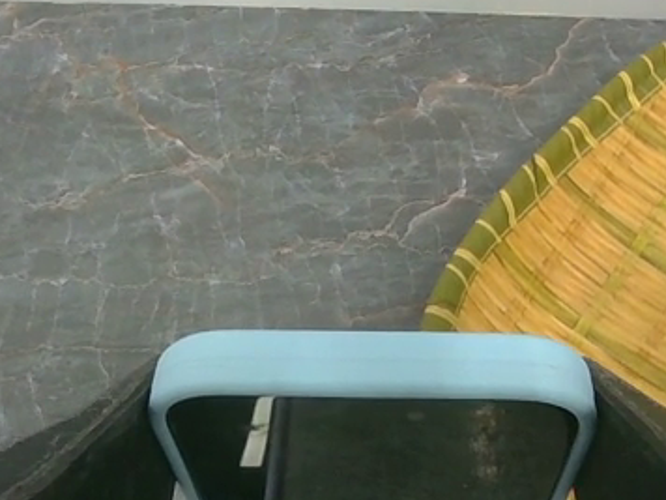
depth check: the point at (448,208) vs the point at (171,32), which is farther
Reply in plain English. That's the point at (171,32).
Checking: how far is the point at (139,113) from my camera right now? Reply in plain English. 37.0 cm.
Guess how far the point at (292,485) is from the lens. Reply in plain English. Approximately 13.5 cm.
Tell me how far into the scene the point at (184,274) sits, measured from the camera. Reply in plain English. Roughly 33.1 cm.
What distance separates the point at (629,270) from the camera? Reply in plain English. Depth: 30.4 cm.
What distance is the point at (644,133) from the camera at? Reply in plain English. I'd estimate 31.4 cm.
